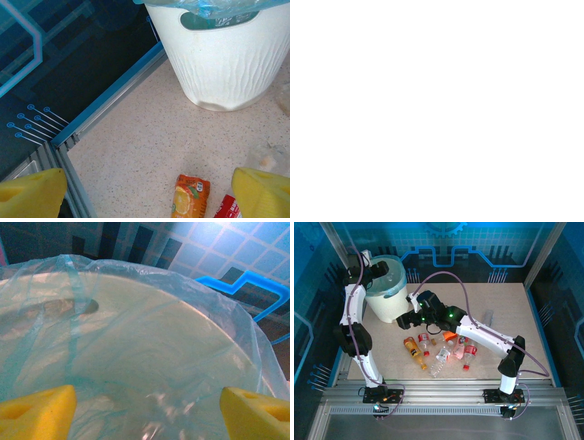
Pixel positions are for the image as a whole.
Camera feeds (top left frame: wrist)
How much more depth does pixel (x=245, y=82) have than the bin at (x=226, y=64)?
0.042 m
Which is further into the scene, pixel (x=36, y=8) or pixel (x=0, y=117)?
Pixel (x=0, y=117)
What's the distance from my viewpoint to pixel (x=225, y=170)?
0.358 m
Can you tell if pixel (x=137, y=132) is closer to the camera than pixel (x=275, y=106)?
No
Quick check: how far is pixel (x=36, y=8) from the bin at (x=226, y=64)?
0.415 m
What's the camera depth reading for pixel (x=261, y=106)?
0.393 m
